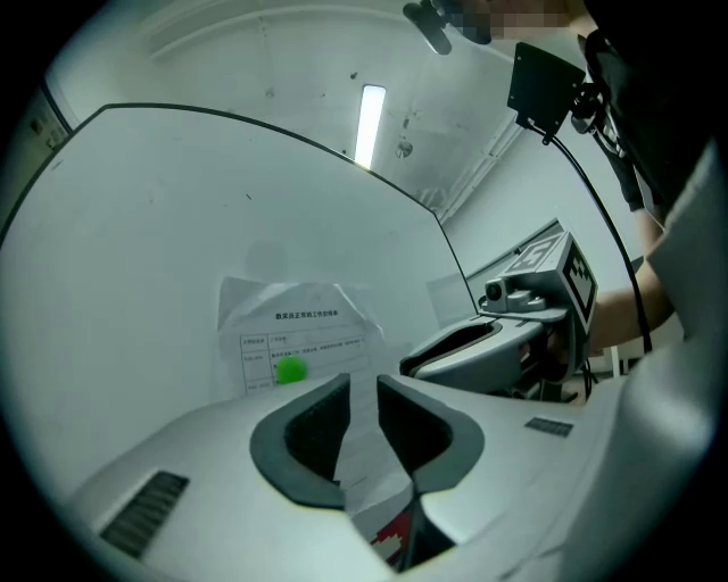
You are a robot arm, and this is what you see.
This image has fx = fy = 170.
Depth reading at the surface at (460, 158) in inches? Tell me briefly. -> From the viewpoint of this photo, the surface at (460, 158) is 88.7in away.
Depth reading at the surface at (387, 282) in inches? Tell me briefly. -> From the viewpoint of this photo, the surface at (387, 282) is 12.3in away.
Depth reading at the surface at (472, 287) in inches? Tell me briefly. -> From the viewpoint of this photo, the surface at (472, 287) is 118.6in away.
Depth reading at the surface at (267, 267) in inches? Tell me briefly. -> From the viewpoint of this photo, the surface at (267, 267) is 7.2in away.
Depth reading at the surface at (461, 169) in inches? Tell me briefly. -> From the viewpoint of this photo, the surface at (461, 169) is 97.3in away.
